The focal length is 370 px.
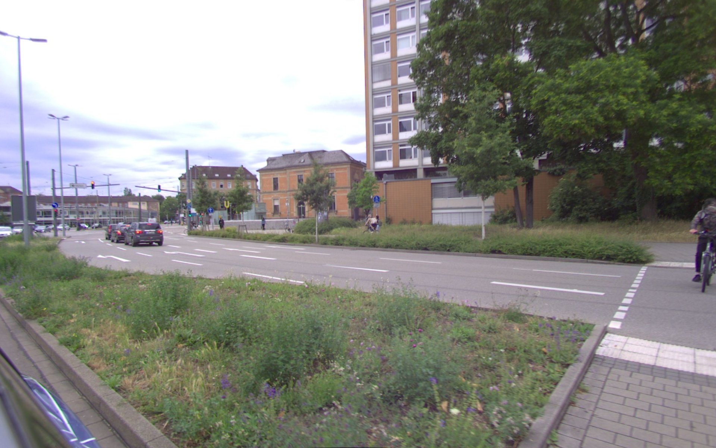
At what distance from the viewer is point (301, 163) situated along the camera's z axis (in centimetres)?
7018

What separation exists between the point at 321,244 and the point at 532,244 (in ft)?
41.9

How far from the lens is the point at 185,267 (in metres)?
13.8

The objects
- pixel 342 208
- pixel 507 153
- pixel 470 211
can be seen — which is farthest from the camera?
pixel 342 208

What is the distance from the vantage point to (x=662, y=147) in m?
16.4

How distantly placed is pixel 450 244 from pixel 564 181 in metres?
19.6

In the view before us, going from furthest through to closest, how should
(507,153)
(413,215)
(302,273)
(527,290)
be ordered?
1. (413,215)
2. (507,153)
3. (302,273)
4. (527,290)

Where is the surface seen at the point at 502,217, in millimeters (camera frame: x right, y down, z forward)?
(12935, -401, 32178)

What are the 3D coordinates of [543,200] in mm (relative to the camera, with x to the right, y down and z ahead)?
(16434, -1835, 31932)

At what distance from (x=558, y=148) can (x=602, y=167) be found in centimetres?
221

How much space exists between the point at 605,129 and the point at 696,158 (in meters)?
3.70

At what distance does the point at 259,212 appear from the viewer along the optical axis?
64702 mm

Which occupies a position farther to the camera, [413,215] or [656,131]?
[413,215]

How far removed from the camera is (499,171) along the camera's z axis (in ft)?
51.2

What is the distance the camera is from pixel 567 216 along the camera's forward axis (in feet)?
99.3

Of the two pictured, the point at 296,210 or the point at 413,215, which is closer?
the point at 413,215

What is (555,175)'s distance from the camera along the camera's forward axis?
31.2 metres

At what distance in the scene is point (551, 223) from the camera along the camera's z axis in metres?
26.0

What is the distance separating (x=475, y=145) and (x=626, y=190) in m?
19.3

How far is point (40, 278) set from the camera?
9.16 m

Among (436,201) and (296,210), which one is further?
(296,210)

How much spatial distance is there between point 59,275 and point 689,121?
75.5 ft

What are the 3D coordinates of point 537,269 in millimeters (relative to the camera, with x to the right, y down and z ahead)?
(5782, 1416, 11631)
